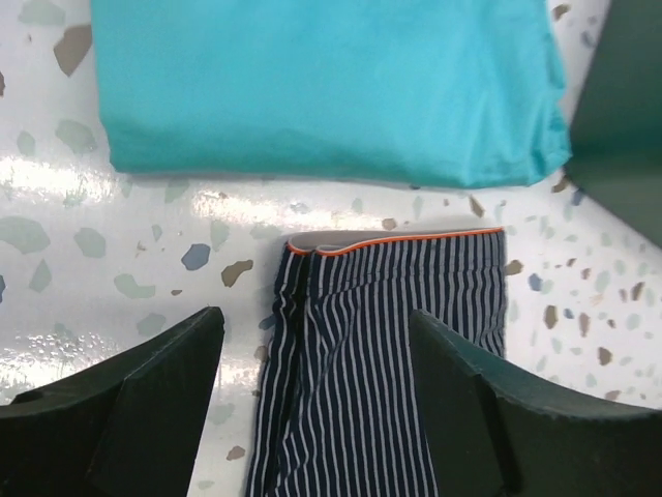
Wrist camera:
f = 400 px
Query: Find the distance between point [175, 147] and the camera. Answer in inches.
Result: 6.7 in.
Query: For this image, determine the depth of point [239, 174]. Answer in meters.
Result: 0.218 m.
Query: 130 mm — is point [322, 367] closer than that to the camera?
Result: No.
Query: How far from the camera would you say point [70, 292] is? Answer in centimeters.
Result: 18.8 cm.
